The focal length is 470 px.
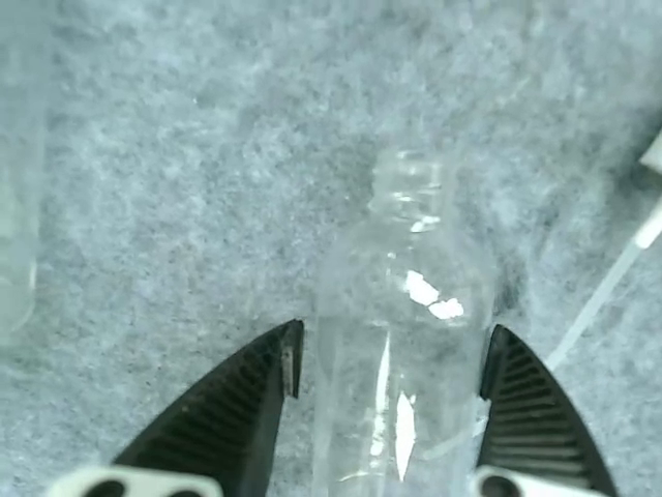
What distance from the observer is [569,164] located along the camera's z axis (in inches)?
4.61

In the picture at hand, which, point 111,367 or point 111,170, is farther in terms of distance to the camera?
point 111,367

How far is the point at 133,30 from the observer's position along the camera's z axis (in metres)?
0.108

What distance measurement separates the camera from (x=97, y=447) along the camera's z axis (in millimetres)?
154

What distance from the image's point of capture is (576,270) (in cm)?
12.8

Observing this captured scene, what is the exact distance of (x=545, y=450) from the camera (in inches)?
3.26

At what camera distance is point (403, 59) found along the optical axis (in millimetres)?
109

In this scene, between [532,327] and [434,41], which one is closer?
[434,41]

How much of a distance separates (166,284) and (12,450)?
3.44 inches

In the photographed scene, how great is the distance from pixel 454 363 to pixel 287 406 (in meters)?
0.052

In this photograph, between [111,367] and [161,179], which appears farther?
[111,367]

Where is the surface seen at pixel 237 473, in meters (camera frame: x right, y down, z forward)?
(-0.018, 0.038, 0.080)

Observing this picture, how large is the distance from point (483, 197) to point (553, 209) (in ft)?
0.061

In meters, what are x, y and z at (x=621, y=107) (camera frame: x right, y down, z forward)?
(0.067, -0.034, 0.112)

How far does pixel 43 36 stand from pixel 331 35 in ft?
0.220

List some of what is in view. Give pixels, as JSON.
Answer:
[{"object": "clear bottle", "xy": [403, 268]}]

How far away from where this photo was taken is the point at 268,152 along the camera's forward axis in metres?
0.118

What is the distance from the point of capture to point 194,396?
93mm
